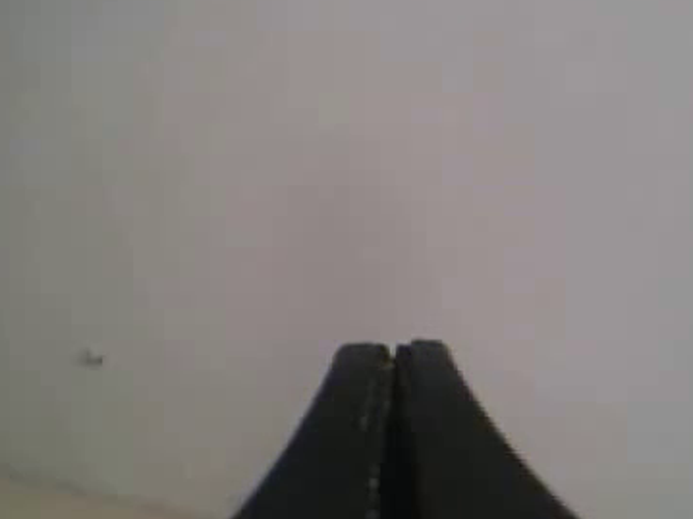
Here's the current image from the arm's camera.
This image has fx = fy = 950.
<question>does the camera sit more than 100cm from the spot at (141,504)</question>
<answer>No.</answer>
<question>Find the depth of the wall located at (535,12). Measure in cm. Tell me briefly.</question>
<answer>Approximately 63.9cm.</answer>
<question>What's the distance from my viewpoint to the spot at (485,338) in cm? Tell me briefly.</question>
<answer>The spot at (485,338) sits about 71.4cm away.</answer>
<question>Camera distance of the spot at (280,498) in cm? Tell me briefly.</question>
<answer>About 8.5cm from the camera.</answer>
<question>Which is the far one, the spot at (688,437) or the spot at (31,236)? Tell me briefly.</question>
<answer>The spot at (31,236) is deeper.</answer>
